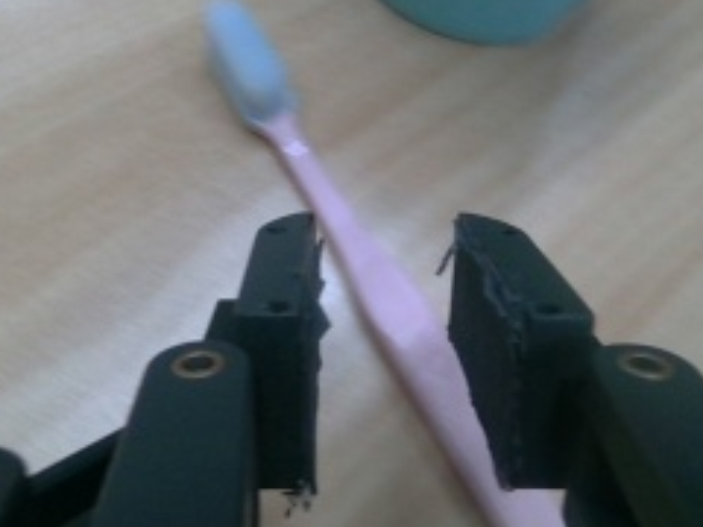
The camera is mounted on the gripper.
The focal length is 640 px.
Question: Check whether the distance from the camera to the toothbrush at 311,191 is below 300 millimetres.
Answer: yes

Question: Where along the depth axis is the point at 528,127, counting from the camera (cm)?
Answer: About 15.8 centimetres.

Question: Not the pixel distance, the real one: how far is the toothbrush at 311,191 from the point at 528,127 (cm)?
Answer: 5.7 centimetres

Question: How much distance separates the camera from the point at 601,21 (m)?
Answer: It's roughly 0.173 metres from the lens.

